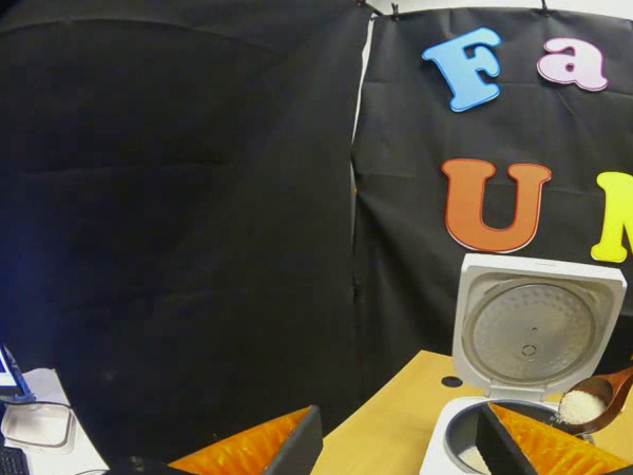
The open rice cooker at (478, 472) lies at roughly 25.1 centimeters from the camera.
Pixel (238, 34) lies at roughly 69.4 centimeters from the camera.
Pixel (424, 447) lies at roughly 44.8 centimeters from the camera.
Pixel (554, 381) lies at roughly 35.4 centimeters from the camera.
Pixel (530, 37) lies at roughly 74.6 centimeters from the camera.
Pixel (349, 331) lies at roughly 108.4 centimeters from the camera.
